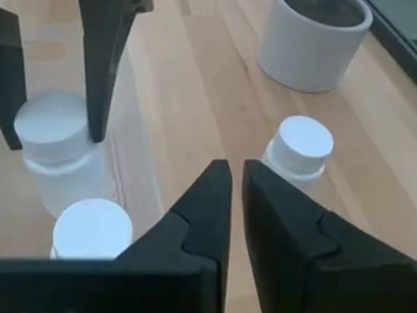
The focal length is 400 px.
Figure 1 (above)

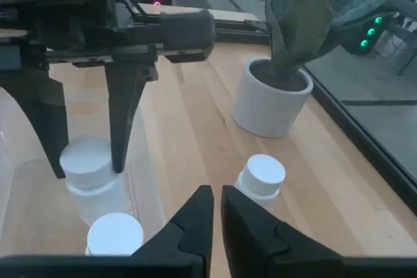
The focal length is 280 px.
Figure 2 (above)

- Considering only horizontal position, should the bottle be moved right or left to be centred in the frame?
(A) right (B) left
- (A)
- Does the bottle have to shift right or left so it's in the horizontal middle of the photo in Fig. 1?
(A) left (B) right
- (B)
